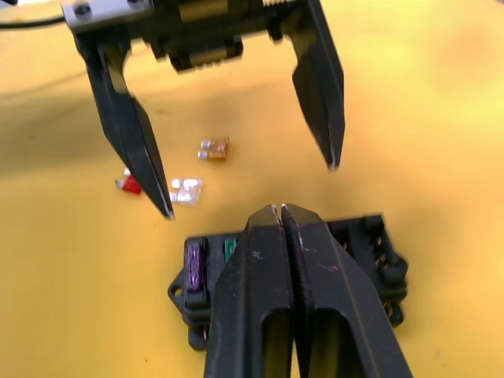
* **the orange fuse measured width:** 1.8 cm
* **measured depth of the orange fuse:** 19.5 cm
